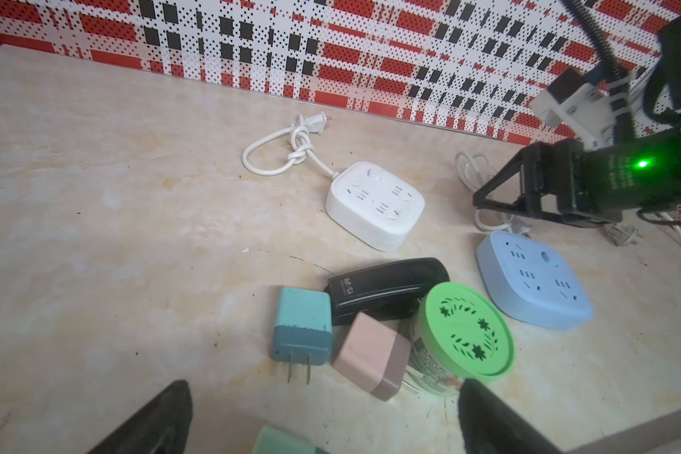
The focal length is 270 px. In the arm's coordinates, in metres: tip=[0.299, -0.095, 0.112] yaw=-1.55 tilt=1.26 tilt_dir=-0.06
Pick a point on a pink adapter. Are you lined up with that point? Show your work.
Pink adapter: at (371, 356)
Where the gripper would land if lowered straight down: (290, 447)
Offset right in the image ≈ 0.053 m
Offset up in the image ≈ 0.050 m
Image right, in the arm's axes = (cos(yaw), sin(yaw)) = (cos(-1.55), sin(-1.55)) = (0.021, -1.000)
Image up, in the arm's axes = (-sin(yaw), cos(yaw)) = (1.000, 0.021)
Move = offset right · image right + offset up · image up = 0.053 · (0.021, -1.000) + 0.050 · (1.000, 0.021) = (0.051, -0.052) m
Goal = tip + move = (0.299, -0.095) + (0.051, -0.052) = (0.350, -0.147) m
Distance to move = √(0.051² + (-0.052)²) = 0.073 m
Lined up (within 0.02 m)? 0.073 ≥ 0.02, so no
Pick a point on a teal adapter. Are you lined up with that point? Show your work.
Teal adapter: at (302, 327)
Where the gripper would land if lowered straight down: (290, 447)
Offset right in the image ≈ 0.003 m
Offset up in the image ≈ 0.064 m
Image right, in the arm's axes = (cos(yaw), sin(yaw)) = (cos(-1.55), sin(-1.55)) = (0.021, -1.000)
Image up, in the arm's axes = (-sin(yaw), cos(yaw)) = (1.000, 0.021)
Move = offset right · image right + offset up · image up = 0.003 · (0.021, -1.000) + 0.064 · (1.000, 0.021) = (0.064, -0.002) m
Goal = tip + move = (0.299, -0.095) + (0.064, -0.002) = (0.363, -0.097) m
Distance to move = √(0.064² + (-0.002)²) = 0.064 m
Lined up (within 0.02 m)? 0.064 ≥ 0.02, so no
